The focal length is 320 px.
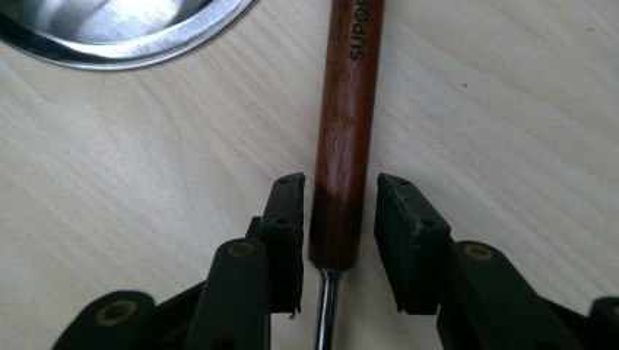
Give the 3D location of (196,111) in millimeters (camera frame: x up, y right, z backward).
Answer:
(24, -43, -121)

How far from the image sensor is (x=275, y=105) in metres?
0.120

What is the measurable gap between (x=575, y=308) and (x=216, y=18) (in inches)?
6.83

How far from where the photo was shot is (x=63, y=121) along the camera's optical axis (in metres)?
0.122

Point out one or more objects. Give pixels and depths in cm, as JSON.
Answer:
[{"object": "thin metal shaft", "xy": [326, 306], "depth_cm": 9.2}, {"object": "dark wooden handle", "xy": [351, 110], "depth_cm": 9.0}]

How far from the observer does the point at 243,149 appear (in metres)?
0.121

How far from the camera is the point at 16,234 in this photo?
0.124 meters

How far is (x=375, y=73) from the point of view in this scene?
91 mm

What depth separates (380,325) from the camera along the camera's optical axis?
0.122 m

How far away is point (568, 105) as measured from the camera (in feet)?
0.385

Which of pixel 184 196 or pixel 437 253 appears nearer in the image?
pixel 437 253

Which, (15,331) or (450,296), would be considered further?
(15,331)

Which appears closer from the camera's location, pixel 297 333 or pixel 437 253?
pixel 437 253

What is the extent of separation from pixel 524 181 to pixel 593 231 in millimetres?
32

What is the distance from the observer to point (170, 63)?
0.120 meters

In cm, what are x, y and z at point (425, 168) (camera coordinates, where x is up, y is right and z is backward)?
(0.2, 4.4, -11.9)

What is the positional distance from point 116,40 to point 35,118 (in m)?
0.045

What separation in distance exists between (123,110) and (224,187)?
0.049 m
